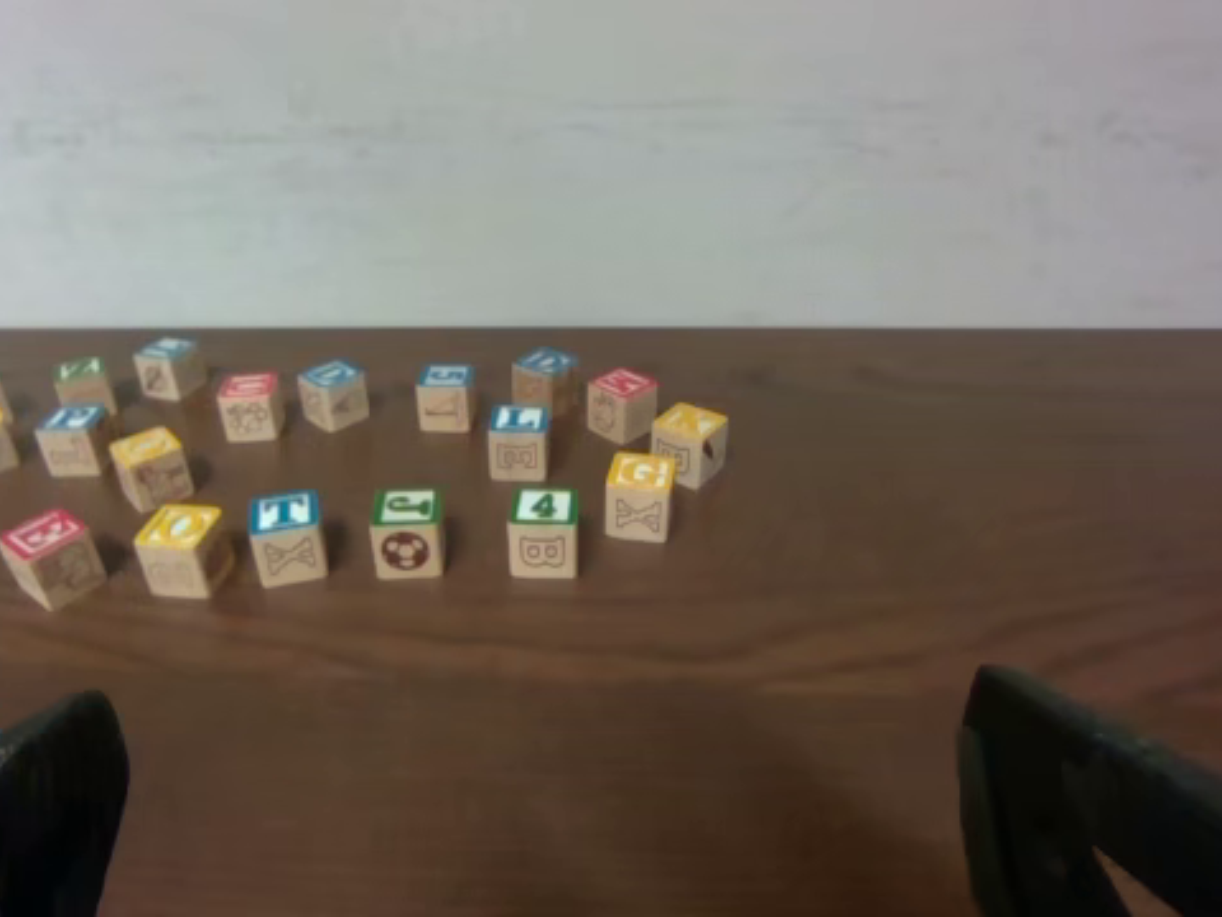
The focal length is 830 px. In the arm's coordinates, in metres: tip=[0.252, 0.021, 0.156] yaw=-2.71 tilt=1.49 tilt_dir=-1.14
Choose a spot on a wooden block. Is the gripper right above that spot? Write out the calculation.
Wooden block: pixel (411, 536)
Where the gripper would land: below the image
Gap right in the image: about -0.057 m
Gap up in the image: about 0.238 m
Image right, in the arm's axes = (cos(yaw), sin(yaw)) = (cos(-2.71), sin(-2.71)) = (-0.908, -0.418)
Image up, in the arm's axes = (-sin(yaw), cos(yaw)) = (0.418, -0.908)
Move = gap right * image right + gap up * image up = -0.057 * (-0.908, -0.418) + 0.238 * (0.418, -0.908) = (0.151, -0.192) m
Target = tip + move = (0.252, 0.021) + (0.151, -0.192) = (0.403, -0.171) m
Length of the move = sqrt(0.151^2 + (-0.192)^2) = 0.244 m
Lined up (within 0.02 m)? 0.244 >= 0.02, so no
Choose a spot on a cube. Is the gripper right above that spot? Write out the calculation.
Cube: pixel (546, 508)
Where the gripper would land: below the image
Gap right in the image: about 0.003 m
Gap up in the image: about 0.246 m
Image right, in the arm's axes = (cos(yaw), sin(yaw)) = (cos(-2.71), sin(-2.71)) = (-0.908, -0.418)
Image up, in the arm's axes = (-sin(yaw), cos(yaw)) = (0.418, -0.908)
Move = gap right * image right + gap up * image up = 0.003 * (-0.908, -0.418) + 0.246 * (0.418, -0.908) = (0.100, -0.225) m
Target = tip + move = (0.252, 0.021) + (0.100, -0.225) = (0.352, -0.204) m
Length of the move = sqrt(0.100^2 + (-0.225)^2) = 0.246 m
Lined up (within 0.02 m)? 0.246 >= 0.02, so no
